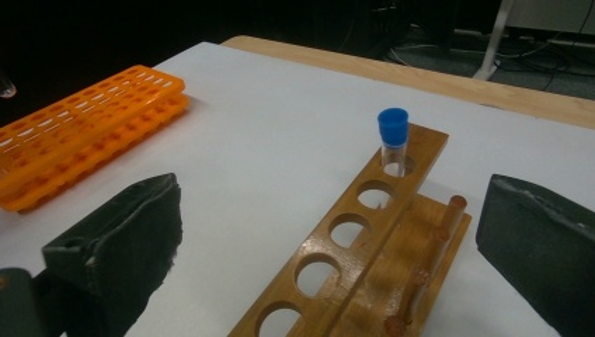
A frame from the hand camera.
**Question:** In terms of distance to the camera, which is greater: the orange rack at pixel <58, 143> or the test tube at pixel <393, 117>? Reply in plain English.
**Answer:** That's the orange rack.

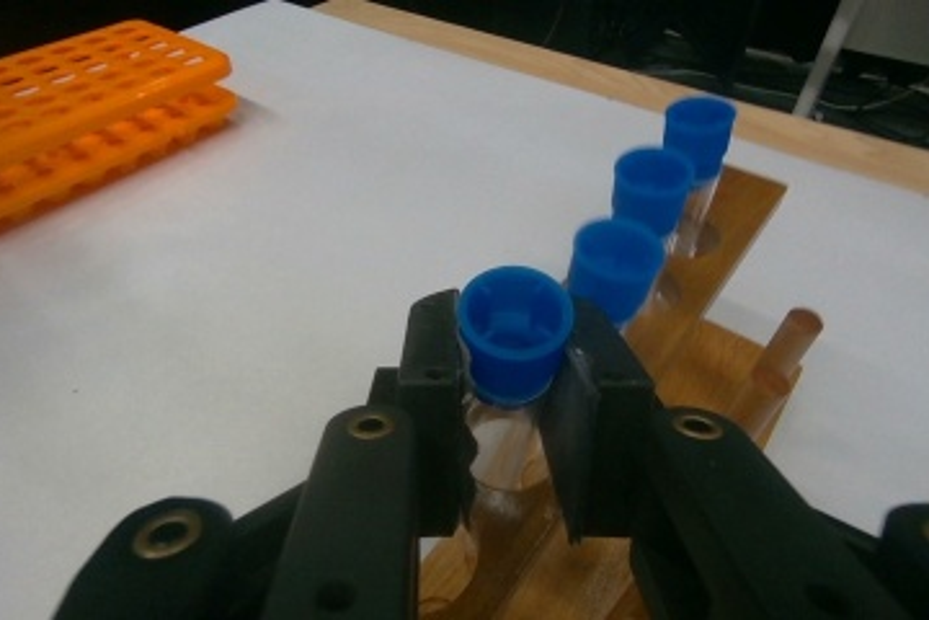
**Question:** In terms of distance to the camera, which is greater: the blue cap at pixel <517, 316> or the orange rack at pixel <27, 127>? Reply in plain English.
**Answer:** That's the orange rack.

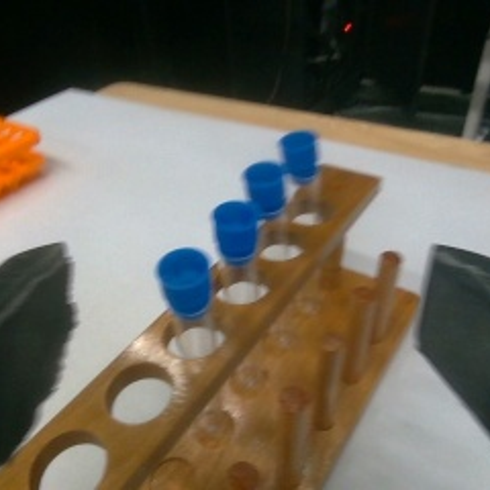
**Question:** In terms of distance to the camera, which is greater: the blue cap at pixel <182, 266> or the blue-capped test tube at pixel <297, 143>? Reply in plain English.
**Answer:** That's the blue-capped test tube.

